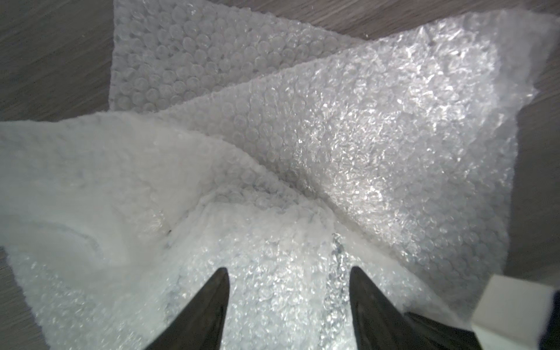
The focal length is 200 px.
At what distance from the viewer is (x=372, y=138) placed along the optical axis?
13.6 cm

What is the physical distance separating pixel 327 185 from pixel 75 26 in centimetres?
22.3

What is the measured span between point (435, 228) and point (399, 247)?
0.029m

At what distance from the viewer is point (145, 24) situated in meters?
0.144

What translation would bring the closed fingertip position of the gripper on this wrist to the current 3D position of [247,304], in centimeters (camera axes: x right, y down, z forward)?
(-2.5, 4.1, 4.8)

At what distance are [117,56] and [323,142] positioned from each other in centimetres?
16.7

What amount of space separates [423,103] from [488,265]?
13.1cm

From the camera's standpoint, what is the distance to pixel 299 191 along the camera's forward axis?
15.1 cm

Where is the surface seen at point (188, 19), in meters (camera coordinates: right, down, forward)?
(-0.067, -0.102, 0.140)

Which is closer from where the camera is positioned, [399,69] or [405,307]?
[399,69]

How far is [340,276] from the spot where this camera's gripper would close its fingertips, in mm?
73

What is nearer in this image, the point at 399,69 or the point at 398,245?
the point at 399,69

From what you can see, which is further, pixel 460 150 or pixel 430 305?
pixel 430 305

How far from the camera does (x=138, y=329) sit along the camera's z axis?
15.6 centimetres

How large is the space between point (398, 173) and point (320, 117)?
0.226 feet

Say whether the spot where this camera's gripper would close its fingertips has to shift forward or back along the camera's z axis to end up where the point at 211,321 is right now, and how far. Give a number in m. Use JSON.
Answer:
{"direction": "back", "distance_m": 0.019}

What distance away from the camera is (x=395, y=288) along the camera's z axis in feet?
0.505

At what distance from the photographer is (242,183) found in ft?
0.479

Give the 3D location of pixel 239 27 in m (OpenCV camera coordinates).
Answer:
(-0.030, -0.096, 0.140)

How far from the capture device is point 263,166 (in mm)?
147

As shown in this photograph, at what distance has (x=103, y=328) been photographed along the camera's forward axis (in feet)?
0.525

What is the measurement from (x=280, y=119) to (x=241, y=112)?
1.12 inches

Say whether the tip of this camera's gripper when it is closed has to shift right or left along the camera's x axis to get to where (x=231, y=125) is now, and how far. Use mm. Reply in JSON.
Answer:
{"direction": "left", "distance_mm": 37}

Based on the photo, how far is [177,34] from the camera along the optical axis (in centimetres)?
14.1

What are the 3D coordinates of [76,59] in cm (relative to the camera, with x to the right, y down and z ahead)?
(-16.0, -8.1, 15.2)
